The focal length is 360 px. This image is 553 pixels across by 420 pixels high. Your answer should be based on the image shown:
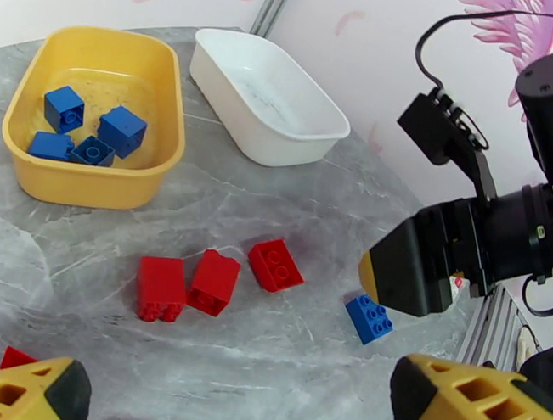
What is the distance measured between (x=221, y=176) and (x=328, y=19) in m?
0.45

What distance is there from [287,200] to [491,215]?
249 millimetres

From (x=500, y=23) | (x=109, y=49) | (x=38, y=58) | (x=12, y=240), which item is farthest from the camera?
(x=500, y=23)

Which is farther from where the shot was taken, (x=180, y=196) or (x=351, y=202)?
(x=351, y=202)

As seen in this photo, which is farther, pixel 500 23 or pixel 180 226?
pixel 500 23

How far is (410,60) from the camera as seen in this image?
568 millimetres

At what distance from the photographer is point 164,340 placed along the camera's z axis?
25.1cm

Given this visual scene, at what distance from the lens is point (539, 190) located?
18.3cm

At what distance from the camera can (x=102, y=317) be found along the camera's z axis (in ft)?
0.78

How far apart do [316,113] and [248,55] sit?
6.06 inches

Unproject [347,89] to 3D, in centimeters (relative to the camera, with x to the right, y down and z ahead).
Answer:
(14.4, -23.5, 66.6)

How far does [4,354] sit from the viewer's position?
17.8 centimetres

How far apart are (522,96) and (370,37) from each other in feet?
1.71

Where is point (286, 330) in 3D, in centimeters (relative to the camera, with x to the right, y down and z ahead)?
(1.0, 10.8, 30.8)

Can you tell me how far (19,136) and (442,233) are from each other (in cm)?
34.6

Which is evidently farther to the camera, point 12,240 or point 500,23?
point 500,23

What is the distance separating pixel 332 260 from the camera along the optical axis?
38.8cm

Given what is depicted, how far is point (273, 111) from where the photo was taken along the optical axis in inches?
20.48

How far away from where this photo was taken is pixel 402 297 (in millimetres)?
209

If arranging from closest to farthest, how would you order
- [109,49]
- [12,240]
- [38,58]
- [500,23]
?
[12,240] < [38,58] < [109,49] < [500,23]

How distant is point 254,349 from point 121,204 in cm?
16.7

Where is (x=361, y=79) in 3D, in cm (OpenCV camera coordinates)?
(16.8, -24.9, 64.2)

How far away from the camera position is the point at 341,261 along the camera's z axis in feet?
1.30
